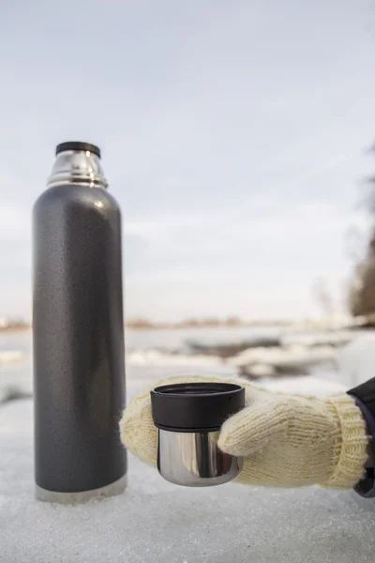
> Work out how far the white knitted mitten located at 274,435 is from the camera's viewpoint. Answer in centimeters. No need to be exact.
61 centimeters
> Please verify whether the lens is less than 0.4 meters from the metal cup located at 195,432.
No
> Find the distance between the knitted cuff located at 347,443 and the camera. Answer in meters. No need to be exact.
0.66 meters
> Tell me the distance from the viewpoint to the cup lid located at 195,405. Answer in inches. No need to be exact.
23 inches
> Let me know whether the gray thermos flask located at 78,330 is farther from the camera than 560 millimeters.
Yes
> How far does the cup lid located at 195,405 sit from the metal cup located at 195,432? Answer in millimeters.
24 millimeters
